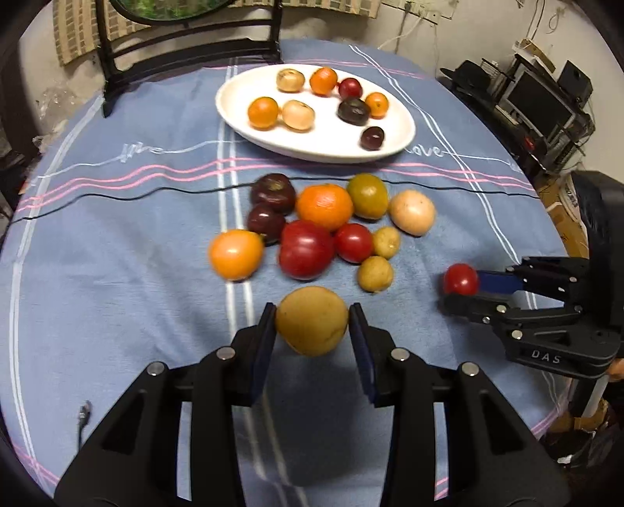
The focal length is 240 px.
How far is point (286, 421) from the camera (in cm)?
12.6
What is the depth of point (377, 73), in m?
0.385
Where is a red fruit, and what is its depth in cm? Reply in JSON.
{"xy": [306, 245], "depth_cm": 15.5}
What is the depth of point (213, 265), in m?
0.154
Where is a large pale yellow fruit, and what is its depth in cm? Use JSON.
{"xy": [312, 316], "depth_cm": 10.6}
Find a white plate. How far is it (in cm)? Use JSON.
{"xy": [332, 141], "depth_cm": 25.4}
